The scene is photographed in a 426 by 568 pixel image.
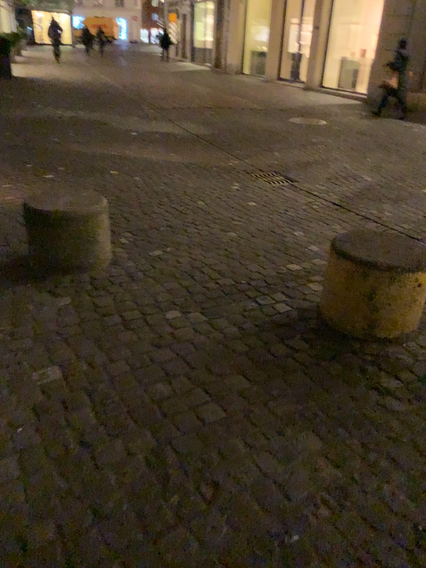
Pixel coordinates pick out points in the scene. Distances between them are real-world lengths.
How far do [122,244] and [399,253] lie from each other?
1.85 meters

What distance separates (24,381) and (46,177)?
11.2 ft

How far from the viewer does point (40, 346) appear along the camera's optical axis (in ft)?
7.18

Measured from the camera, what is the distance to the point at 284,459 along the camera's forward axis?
1607 millimetres

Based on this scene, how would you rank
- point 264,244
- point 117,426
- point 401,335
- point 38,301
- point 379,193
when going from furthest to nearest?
point 379,193, point 264,244, point 38,301, point 401,335, point 117,426

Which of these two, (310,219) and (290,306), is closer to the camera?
(290,306)

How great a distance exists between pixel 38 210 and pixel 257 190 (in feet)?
8.41

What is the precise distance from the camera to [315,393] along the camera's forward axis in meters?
1.94

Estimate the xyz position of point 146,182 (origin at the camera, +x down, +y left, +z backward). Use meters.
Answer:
(-0.99, 0.68, -4.85)

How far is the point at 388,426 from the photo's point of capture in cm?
177

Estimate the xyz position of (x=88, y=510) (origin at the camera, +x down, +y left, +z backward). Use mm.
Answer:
(697, 370, -1406)

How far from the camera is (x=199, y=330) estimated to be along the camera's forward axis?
235 cm

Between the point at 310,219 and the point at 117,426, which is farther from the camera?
the point at 310,219

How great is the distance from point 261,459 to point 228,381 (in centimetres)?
43

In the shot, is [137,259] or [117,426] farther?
[137,259]

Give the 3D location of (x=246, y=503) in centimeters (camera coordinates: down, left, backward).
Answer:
(69, -11, -144)

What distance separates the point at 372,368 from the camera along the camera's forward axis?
2.11 m

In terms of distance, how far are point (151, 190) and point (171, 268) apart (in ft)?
5.86

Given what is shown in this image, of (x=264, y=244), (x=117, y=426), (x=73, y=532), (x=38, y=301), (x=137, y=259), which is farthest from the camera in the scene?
(x=264, y=244)

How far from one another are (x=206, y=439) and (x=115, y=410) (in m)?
0.38

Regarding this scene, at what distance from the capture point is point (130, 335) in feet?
7.51

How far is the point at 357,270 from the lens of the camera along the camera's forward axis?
2236 millimetres

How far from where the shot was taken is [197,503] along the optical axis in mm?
1438
